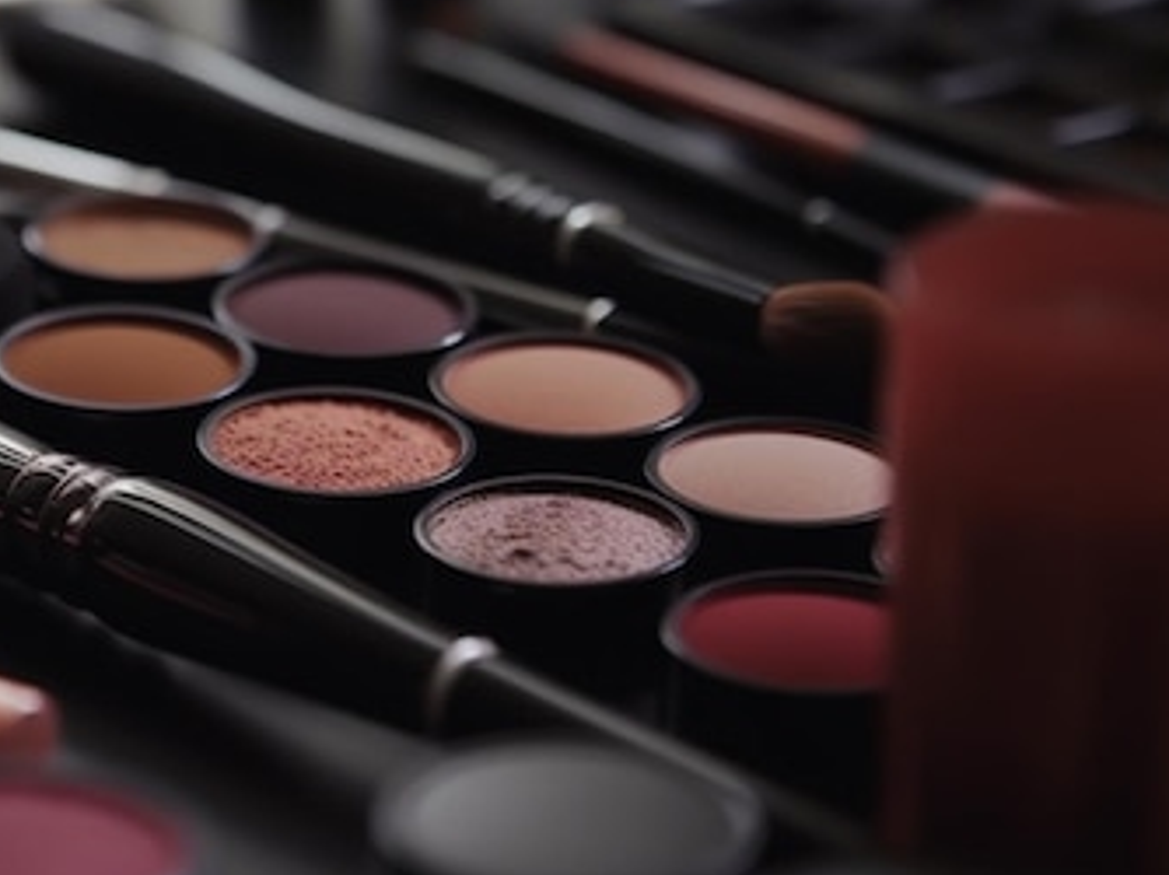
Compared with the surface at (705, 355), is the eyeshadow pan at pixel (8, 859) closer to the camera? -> yes
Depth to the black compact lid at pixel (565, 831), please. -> About 57.5 centimetres.
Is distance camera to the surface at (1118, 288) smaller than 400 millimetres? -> no
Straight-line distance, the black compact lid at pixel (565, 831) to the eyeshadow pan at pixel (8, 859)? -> Roughly 5.3 centimetres in a straight line.
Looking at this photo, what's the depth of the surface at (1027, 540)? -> 56.9 centimetres, roughly.
